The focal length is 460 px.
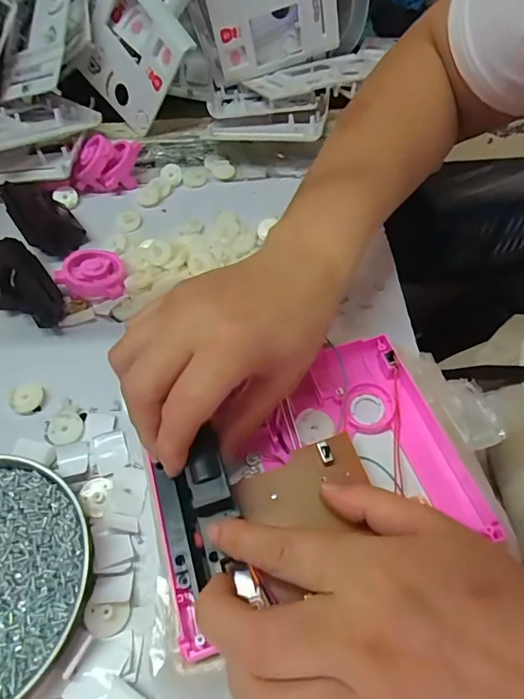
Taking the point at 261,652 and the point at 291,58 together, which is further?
the point at 291,58

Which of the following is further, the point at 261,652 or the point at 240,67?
the point at 240,67

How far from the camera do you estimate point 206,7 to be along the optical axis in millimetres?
472

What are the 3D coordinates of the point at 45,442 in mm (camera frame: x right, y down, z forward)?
(-146, 62, 307)

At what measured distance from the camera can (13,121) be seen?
0.472m

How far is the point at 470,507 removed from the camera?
0.242 metres

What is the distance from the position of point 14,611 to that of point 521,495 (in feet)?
1.051

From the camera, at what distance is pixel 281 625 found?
0.535 feet

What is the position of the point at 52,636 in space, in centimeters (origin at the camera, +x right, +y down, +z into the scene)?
(-10.8, 14.8, 23.7)

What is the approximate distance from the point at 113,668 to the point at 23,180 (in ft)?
1.361

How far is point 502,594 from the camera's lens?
0.170 metres

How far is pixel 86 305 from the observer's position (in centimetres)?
37.7

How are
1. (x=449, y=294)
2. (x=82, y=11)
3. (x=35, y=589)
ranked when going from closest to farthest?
1. (x=35, y=589)
2. (x=82, y=11)
3. (x=449, y=294)

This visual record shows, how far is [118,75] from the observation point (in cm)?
47.5

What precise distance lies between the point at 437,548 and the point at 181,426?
0.122 metres

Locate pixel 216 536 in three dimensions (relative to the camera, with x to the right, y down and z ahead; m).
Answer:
(-0.021, 0.087, 0.213)

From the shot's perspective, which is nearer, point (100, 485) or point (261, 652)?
point (261, 652)

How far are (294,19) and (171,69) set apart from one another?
0.173 m

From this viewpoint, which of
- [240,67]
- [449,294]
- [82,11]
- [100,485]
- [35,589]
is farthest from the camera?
[449,294]

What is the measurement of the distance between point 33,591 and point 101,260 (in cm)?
24.9

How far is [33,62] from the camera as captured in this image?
0.464 m

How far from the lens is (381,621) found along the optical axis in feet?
0.534

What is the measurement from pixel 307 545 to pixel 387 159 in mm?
226
